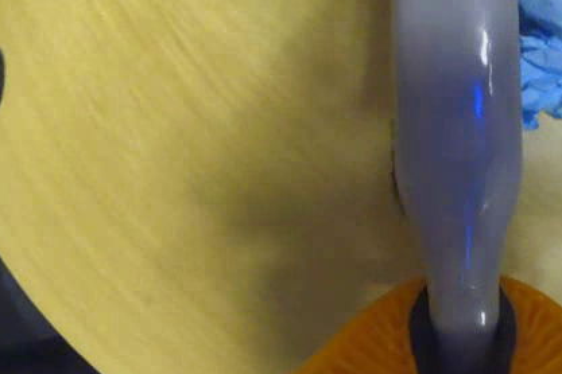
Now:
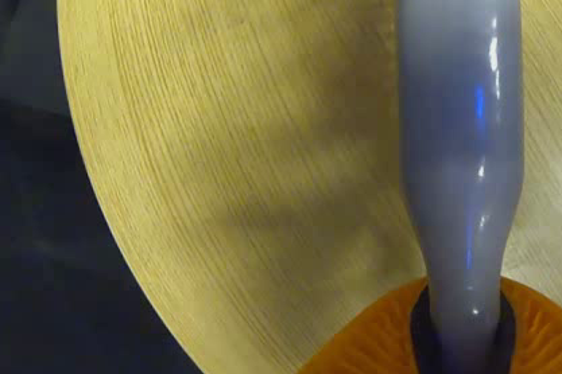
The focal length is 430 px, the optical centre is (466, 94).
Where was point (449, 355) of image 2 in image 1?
on the gripper
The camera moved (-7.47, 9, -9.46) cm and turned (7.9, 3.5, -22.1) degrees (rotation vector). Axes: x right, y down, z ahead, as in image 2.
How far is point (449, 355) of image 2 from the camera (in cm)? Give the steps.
Match in image 1: it moves with the camera, so can't triangulate
Estimated depth ~ 10.2 cm
